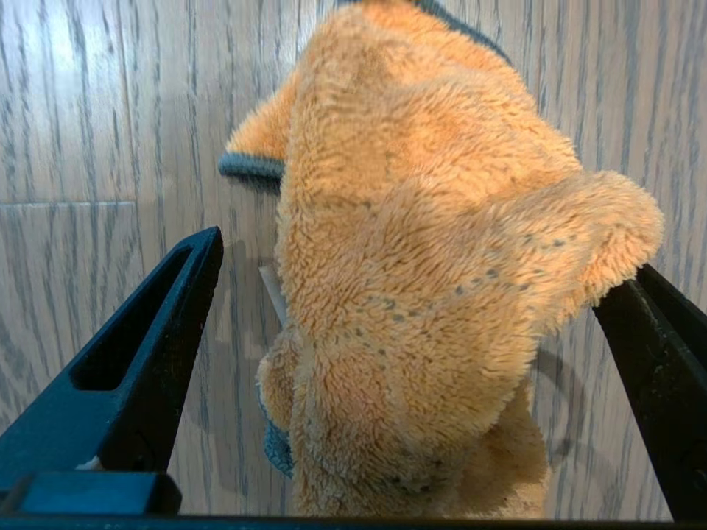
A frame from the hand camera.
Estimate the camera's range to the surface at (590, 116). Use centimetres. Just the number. 15.4
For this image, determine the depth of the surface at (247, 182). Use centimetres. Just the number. 15.2
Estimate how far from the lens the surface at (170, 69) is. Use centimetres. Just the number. 14.7
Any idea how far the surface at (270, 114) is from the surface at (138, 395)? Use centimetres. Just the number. 9.0
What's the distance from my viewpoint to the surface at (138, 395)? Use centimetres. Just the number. 7.5
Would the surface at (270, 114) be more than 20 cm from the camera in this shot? No.
